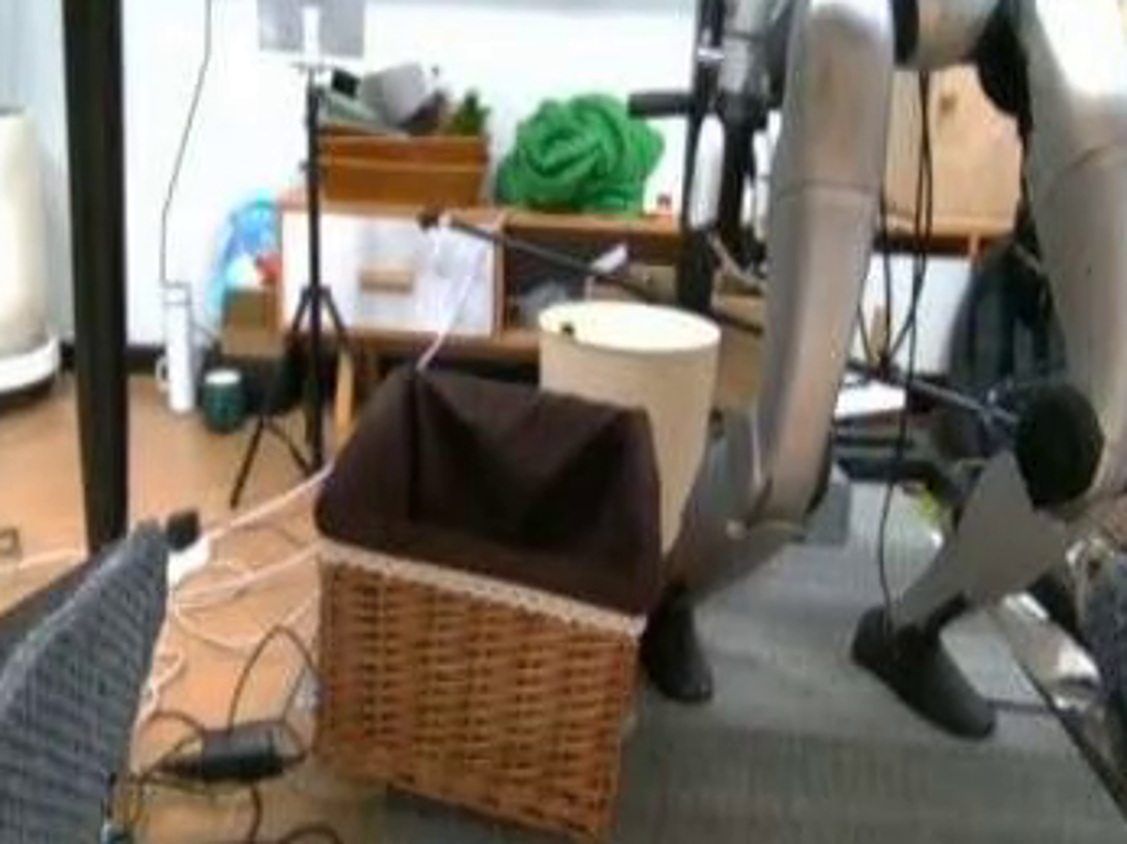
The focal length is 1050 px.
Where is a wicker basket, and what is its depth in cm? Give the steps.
Location: (475, 693)
Endpoints: (321, 658), (622, 729)
Size in pixels = sqrt((622 - 321)**2 + (729 - 658)**2) = 309 px
Real size ~ 28.6 cm
Distance = focal length * real size / size in pixels = 1050 * 28.6 / 309 = 97.2 cm
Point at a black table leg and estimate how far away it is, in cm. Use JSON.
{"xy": [108, 196], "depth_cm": 90.7}
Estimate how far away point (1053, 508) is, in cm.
105.7
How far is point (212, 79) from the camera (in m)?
2.50
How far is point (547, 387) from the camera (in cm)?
139.3
